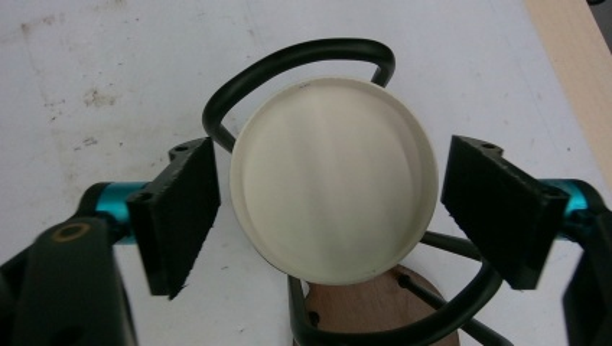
What is the depth value of the point at (59, 15) (inches)?
Answer: about 8.9 inches
What depth does the camera see the point at (439, 49) at (inches)?
Answer: about 9.2 inches
Find the distance between the point at (244, 196) and the point at (181, 111). Use inches.
Answer: about 6.3 inches
Guess how far the point at (181, 111) is from the lens. Use inches.
Answer: about 8.7 inches
Which is closest to the camera between the point at (201, 56) and the point at (244, 196)?
Answer: the point at (244, 196)
What is the Euclidean distance between the point at (59, 15) and the point at (160, 307) (inches)?
Answer: about 8.7 inches
Estimate the distance from the camera to the point at (160, 307). Use inches.
Answer: about 8.1 inches
